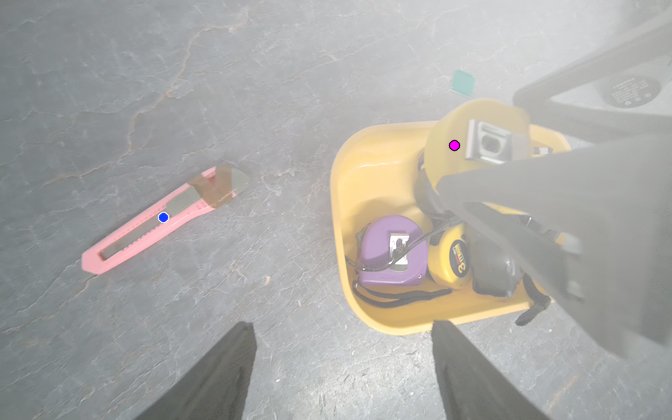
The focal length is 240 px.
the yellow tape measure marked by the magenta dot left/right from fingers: 61 mm to the right
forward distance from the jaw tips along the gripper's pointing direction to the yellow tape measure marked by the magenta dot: 60 mm
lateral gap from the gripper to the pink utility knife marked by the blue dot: 163 mm to the left
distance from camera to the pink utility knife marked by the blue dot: 220 mm
